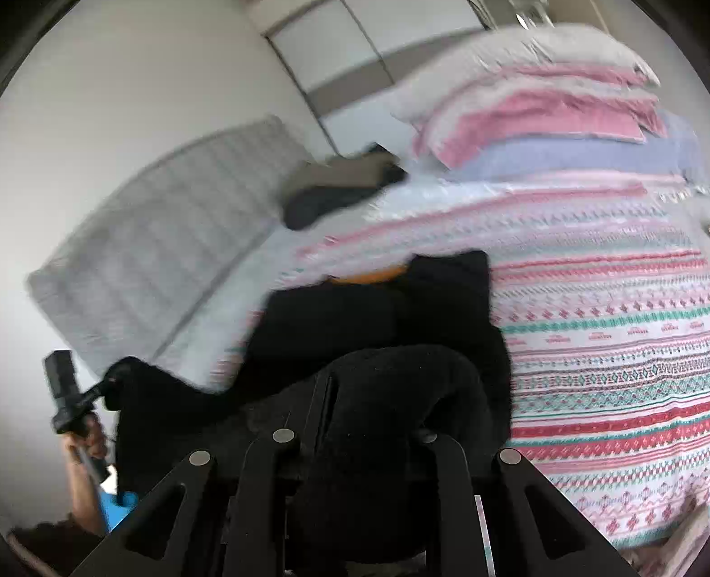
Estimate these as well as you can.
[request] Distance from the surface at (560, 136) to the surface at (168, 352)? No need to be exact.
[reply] 1.46 metres
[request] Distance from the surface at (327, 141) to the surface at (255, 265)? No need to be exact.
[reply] 1.55 metres
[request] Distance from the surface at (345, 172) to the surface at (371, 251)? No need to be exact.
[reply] 0.55 metres
